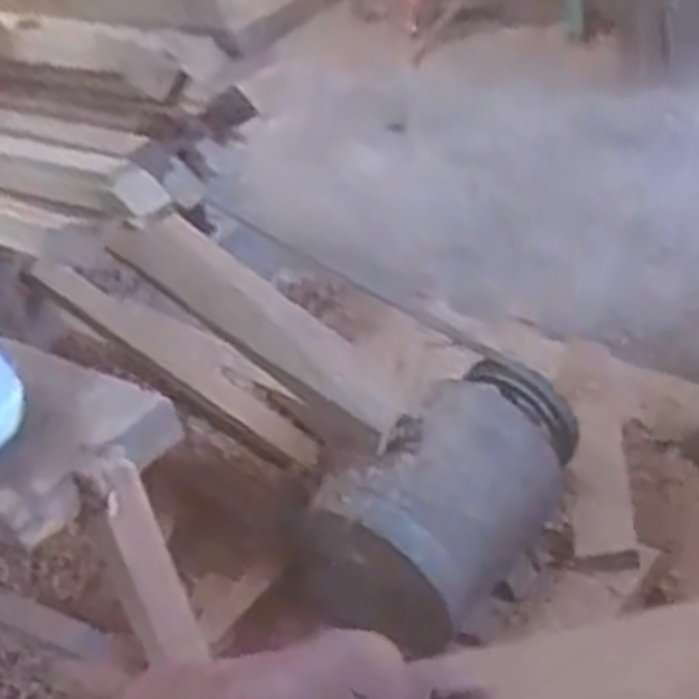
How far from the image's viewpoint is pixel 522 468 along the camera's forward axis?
1546 mm

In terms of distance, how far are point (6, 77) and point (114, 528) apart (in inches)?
21.26

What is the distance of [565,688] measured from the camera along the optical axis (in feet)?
1.506

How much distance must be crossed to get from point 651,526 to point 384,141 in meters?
1.314

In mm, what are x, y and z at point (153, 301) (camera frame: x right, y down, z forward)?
(-281, -63, 1801)

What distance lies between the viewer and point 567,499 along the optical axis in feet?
5.244

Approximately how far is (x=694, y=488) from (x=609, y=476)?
0.135 meters

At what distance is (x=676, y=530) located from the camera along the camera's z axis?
1.711 metres

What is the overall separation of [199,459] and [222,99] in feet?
2.311

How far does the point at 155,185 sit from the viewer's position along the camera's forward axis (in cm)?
121.6

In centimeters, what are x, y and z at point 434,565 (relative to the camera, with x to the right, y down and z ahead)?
(10.6, 27.3, 145.3)

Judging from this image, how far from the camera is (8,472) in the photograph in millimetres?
1102

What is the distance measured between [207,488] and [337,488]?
38.1 cm

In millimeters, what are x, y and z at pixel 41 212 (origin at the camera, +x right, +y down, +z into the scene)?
(-302, -130, 1259)

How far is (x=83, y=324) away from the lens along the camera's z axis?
1868 mm

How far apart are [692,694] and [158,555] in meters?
0.827

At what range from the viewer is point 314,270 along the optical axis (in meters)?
2.060

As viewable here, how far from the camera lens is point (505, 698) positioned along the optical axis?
0.464 m
